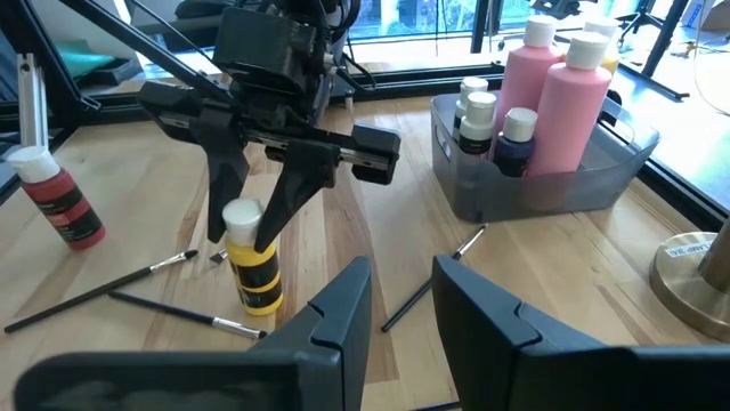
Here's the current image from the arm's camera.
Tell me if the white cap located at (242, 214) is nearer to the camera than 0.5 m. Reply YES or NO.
YES

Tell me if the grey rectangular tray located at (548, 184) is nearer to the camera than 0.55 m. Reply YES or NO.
YES

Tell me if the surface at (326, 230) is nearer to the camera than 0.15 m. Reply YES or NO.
NO

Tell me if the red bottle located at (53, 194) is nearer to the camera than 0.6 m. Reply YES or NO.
YES

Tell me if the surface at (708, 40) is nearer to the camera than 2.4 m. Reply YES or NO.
NO

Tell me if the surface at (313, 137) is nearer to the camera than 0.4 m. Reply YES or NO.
YES

